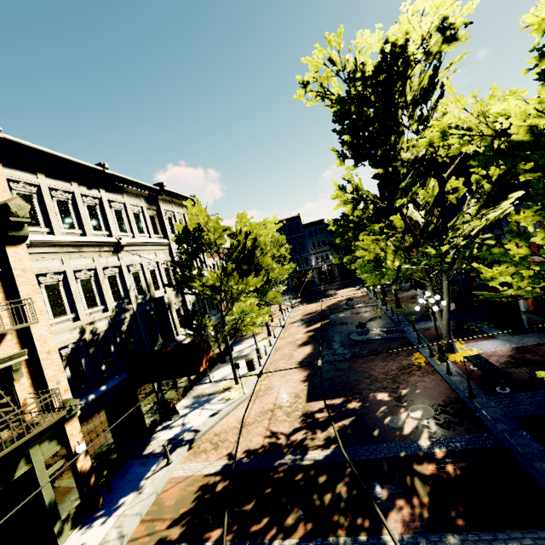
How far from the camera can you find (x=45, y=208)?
11.6 m

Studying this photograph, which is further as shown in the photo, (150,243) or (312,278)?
(312,278)

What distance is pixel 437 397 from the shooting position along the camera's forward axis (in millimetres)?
11531

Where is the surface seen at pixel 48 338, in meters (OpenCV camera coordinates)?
(-8.04, 2.37, 9.80)

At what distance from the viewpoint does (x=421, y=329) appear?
18656 millimetres

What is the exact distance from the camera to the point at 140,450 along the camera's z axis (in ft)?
42.5

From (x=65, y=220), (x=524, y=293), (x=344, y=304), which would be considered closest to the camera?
(x=524, y=293)

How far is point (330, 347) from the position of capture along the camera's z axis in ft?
66.1

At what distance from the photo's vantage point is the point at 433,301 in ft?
43.7

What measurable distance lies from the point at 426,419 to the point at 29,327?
14.7 meters

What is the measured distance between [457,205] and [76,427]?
95.4 feet

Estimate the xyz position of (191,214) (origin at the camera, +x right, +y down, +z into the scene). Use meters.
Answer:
(-4.67, -3.35, 15.65)

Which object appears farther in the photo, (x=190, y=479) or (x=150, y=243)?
(x=150, y=243)

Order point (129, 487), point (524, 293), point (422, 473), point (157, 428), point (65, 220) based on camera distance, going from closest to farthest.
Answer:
point (524, 293), point (422, 473), point (129, 487), point (65, 220), point (157, 428)

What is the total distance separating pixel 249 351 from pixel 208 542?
15.8 m

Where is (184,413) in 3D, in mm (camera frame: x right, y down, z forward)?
(-5016, 8020, 15508)

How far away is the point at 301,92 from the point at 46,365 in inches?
675

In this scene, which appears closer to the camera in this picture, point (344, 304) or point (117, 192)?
point (117, 192)

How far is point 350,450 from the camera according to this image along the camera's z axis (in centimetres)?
983

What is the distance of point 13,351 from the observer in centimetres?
888

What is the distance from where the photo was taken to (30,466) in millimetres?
8477

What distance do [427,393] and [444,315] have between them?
14.5 ft

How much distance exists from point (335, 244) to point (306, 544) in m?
45.6
